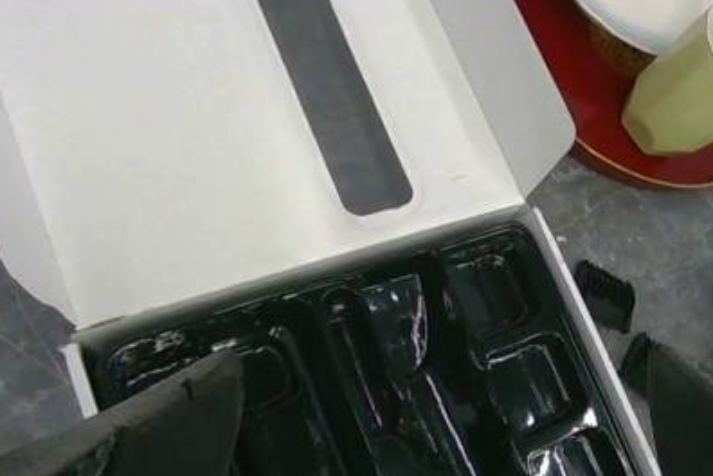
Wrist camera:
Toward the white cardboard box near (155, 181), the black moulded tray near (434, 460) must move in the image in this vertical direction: up.
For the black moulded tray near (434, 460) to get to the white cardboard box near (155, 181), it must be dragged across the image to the left.
